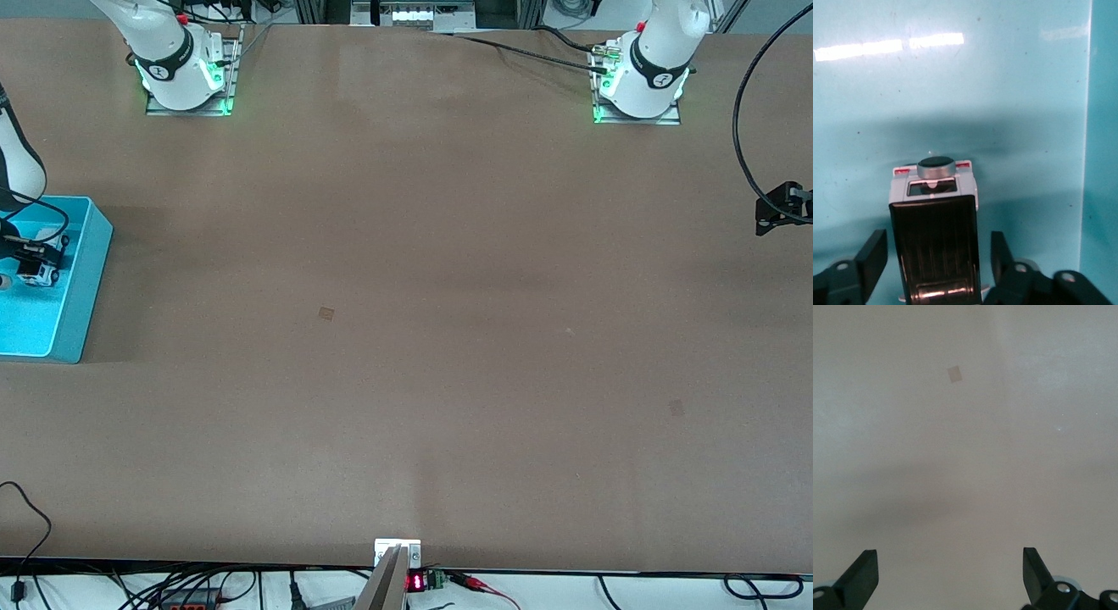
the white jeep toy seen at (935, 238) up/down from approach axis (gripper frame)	Up 0.7 inches.
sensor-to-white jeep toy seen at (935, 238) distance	5.1 inches.
